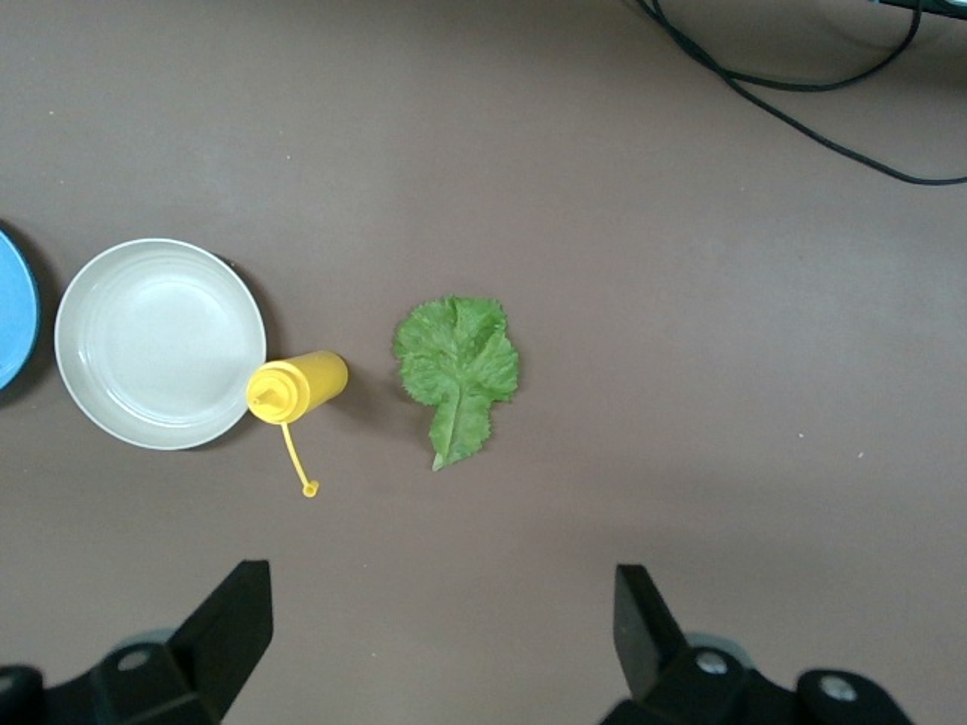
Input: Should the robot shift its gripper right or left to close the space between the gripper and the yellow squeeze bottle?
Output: Left.
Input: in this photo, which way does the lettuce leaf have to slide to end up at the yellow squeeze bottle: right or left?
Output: Left.
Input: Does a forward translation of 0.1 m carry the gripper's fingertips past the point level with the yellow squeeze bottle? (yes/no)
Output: No.
